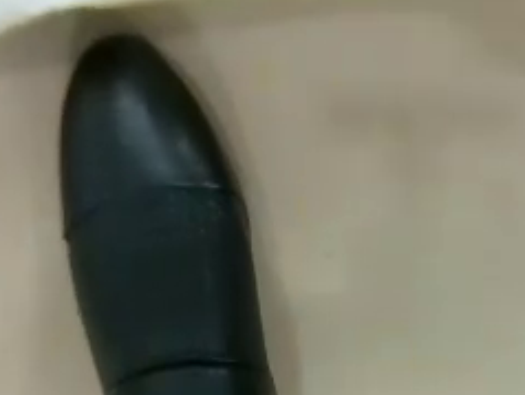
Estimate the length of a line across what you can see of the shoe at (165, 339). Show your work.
Real span ≈ 7.3 cm
Opposite edges: (94, 353), (258, 321)
Apparent span = √((258 − 94)² + (353 − 321)²) = 167 px
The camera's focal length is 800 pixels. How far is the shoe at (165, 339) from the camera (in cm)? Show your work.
Depth = focal length × real span ÷ apparent span = 800 × 7.3 ÷ 167 = 35.0 cm
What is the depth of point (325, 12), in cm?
33.8
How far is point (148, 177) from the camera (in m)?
0.321
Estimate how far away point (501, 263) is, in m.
0.383
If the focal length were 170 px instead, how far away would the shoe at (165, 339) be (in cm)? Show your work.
Depth = focal length × real span ÷ apparent span = 170 × 7.3 ÷ 167 = 7.4 cm
